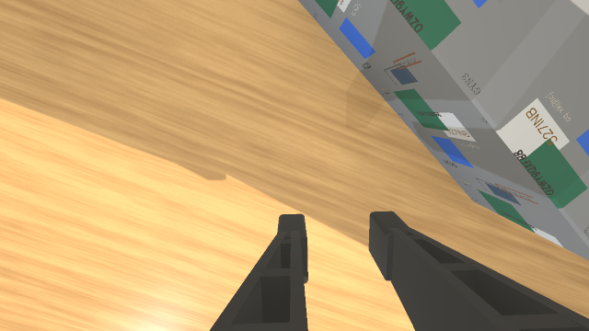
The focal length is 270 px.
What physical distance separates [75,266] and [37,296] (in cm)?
2.9

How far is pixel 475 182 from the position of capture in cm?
11.2

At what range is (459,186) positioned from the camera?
0.14 meters

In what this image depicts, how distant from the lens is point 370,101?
126mm

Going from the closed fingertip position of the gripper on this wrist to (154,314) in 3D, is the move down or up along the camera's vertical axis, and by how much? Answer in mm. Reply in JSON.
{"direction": "down", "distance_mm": 55}

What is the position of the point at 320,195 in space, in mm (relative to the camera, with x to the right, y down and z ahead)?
(13, 15, 135)

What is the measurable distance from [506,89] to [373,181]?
0.241 ft

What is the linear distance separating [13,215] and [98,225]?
41 millimetres

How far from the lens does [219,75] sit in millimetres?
123

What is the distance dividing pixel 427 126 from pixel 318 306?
0.355 ft

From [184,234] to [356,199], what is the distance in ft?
0.29

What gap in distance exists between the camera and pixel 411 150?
0.13 meters

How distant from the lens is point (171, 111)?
12.6 centimetres

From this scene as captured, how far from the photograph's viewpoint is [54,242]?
5.45 inches

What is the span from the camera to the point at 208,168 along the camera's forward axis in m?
0.13

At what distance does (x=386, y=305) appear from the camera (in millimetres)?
149

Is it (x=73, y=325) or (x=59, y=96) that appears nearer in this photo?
(x=59, y=96)

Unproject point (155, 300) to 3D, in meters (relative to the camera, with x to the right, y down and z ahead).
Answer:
(-0.074, 0.072, 0.146)

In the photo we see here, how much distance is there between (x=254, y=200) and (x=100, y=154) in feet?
0.25

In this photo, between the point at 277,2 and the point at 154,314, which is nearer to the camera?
the point at 277,2

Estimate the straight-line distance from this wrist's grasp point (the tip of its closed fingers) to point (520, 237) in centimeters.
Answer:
10.9

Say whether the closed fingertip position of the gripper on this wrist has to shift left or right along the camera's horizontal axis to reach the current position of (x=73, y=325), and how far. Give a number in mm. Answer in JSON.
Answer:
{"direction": "left", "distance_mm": 136}

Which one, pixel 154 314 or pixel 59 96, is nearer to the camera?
pixel 59 96

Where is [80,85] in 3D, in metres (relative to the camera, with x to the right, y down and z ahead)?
(-0.096, -0.036, 0.123)

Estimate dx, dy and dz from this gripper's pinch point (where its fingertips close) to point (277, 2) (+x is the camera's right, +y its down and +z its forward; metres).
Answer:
(-0.023, -0.095, 0.014)
